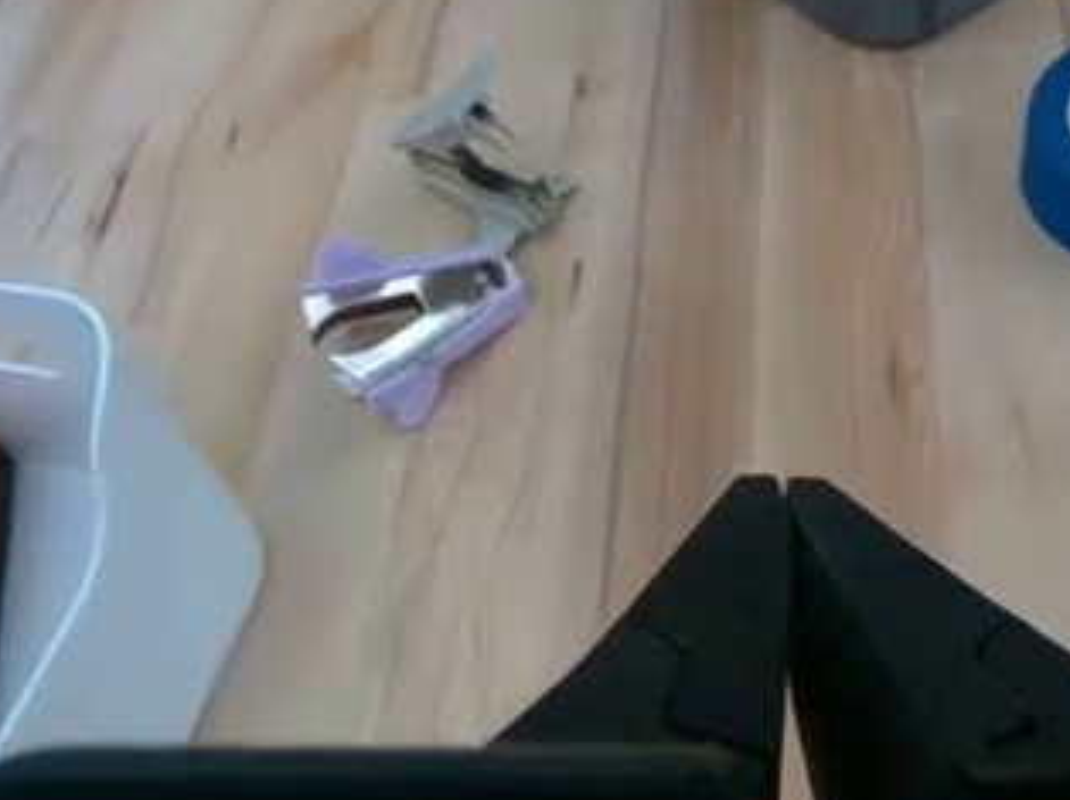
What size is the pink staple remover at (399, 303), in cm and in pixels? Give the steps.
Actual size ≈ 4.4 cm
Edges: (335, 376), (446, 252)
Size in the image = √((446 − 335)² + (376 − 252)²) = 166 px
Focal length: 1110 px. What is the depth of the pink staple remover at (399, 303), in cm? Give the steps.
Depth = focal length × actual size / size in the image = 1110 × 4.4 / 166 = 29.4 cm
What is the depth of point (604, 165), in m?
0.325
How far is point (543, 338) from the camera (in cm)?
29.2
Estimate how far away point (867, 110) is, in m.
0.319
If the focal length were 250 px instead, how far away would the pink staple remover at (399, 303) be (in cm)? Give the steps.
Depth = focal length × actual size / size in the image = 250 × 4.4 / 166 = 6.6 cm
